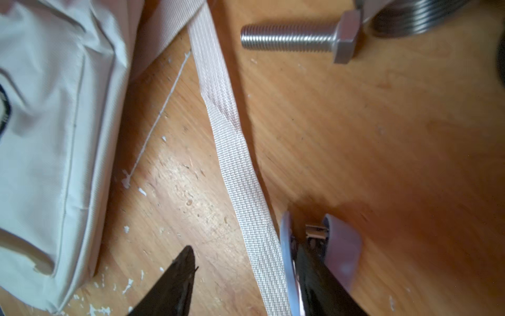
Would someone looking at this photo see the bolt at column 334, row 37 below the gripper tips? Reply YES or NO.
NO
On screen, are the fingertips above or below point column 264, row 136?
below
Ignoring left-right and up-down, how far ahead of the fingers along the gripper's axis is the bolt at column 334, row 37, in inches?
1.6 in
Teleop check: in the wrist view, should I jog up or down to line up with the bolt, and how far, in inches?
3.8 in up
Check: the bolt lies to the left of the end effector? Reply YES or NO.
NO
